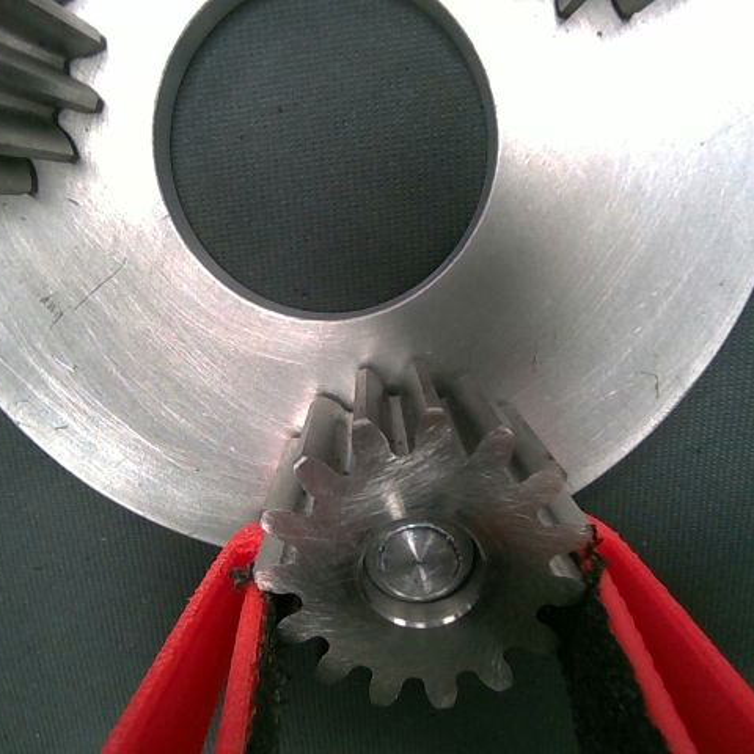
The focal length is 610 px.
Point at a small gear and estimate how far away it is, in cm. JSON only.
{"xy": [428, 527], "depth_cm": 7.2}
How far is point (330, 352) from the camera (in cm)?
9.8
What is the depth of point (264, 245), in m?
0.099
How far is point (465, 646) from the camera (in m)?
0.076
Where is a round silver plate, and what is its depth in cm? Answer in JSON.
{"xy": [596, 283], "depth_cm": 9.4}
